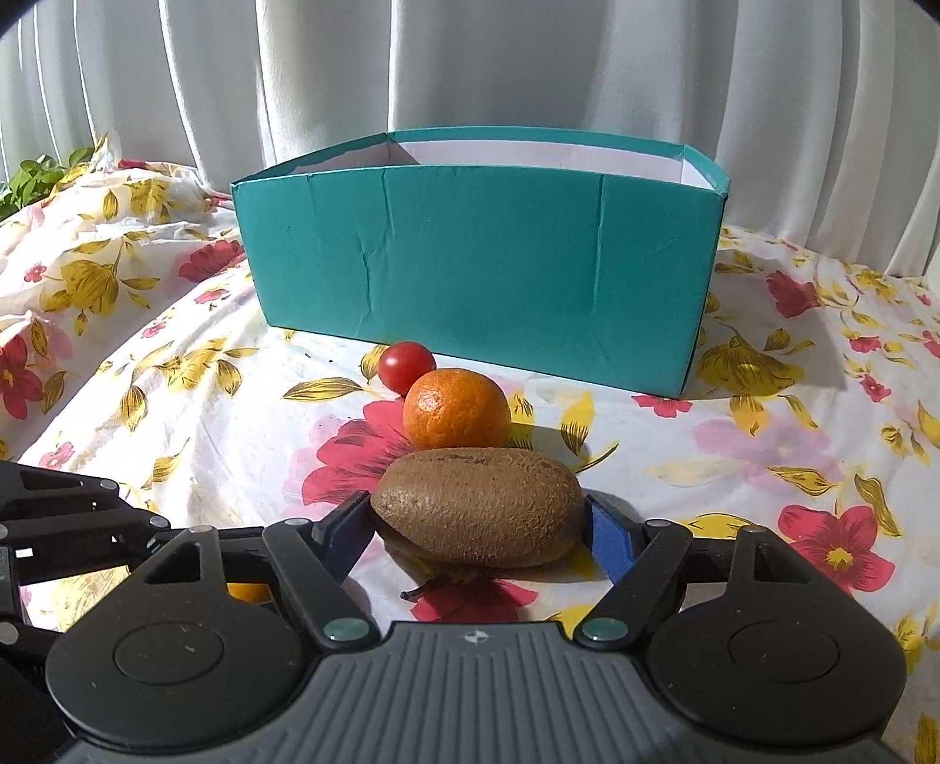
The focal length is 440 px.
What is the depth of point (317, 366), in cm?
24.9
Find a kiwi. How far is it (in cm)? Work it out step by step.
Location: (487, 508)
Edge pixels: (372, 507), (584, 507)
Span in pixels = 584 - 372 = 212 px
Physical span ≈ 6.1 cm
Depth = focal length · physical span / span in pixels = 440 · 6.1 / 212 = 12.7 cm
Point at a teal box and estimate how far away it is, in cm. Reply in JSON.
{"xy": [559, 253], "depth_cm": 18.2}
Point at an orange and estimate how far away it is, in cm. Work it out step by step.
Location: (452, 406)
Edge pixels: (403, 409), (508, 406)
Span in pixels = √((508 - 403)² + (409 - 406)²) = 105 px
Physical span ≈ 4.1 cm
Depth = focal length · physical span / span in pixels = 440 · 4.1 / 105 = 17.2 cm
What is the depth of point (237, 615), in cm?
5.4
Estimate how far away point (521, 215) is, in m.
0.176
